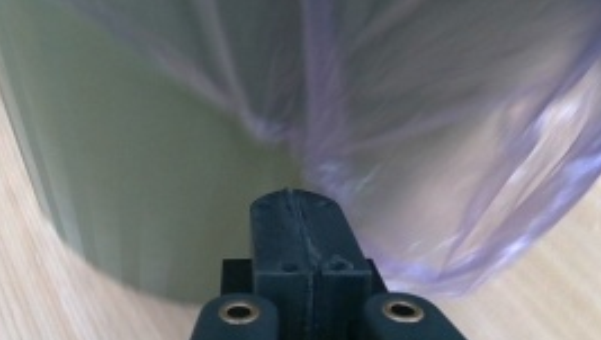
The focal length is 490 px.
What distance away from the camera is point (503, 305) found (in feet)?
0.744

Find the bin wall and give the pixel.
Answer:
[133, 170]

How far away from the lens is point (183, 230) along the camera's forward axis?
142 millimetres

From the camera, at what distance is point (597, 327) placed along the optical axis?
236 millimetres

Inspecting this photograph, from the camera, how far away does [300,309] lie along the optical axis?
0.079 m

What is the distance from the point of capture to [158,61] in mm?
107

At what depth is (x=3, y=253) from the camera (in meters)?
0.168

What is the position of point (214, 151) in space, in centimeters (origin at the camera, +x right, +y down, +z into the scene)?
(-2.1, -0.4, 12.0)

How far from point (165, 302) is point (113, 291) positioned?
0.020 meters

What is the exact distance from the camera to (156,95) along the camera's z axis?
0.112m

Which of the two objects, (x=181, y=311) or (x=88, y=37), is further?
(x=181, y=311)

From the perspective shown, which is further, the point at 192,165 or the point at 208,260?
the point at 208,260

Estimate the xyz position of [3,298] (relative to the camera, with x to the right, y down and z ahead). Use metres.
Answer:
(-0.104, 0.045, 0.158)

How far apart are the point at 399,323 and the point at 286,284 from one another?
0.019 metres

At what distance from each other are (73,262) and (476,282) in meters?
0.170

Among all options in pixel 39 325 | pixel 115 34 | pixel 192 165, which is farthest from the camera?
pixel 39 325

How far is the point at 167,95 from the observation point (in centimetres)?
11.2
